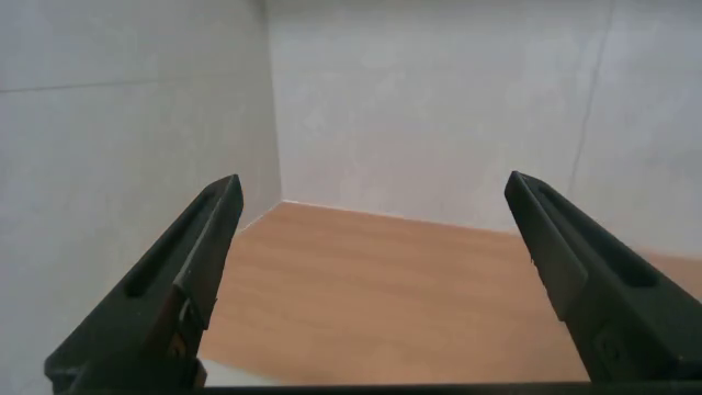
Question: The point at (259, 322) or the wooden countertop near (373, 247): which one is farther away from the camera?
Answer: wooden countertop near (373, 247)

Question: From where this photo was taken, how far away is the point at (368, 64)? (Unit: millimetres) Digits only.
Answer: 886

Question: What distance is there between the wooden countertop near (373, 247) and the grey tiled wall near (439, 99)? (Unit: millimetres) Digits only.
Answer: 390

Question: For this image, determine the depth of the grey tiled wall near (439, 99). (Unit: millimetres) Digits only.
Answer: 859

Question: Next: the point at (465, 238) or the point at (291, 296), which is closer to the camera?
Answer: point at (291, 296)

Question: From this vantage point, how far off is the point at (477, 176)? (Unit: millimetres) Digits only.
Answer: 897

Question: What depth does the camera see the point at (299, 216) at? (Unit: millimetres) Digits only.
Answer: 1000

